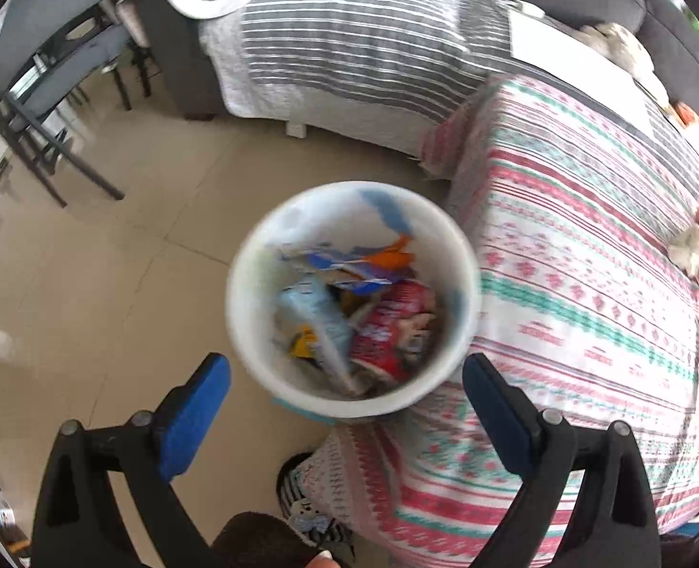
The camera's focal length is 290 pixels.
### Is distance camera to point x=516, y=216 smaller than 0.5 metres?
Yes

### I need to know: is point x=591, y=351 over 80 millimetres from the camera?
Yes

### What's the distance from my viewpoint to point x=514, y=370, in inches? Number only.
6.7

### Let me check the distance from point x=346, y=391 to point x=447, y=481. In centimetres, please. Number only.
12.6

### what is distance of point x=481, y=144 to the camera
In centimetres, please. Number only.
28.4

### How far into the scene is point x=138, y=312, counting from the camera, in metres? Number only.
0.510

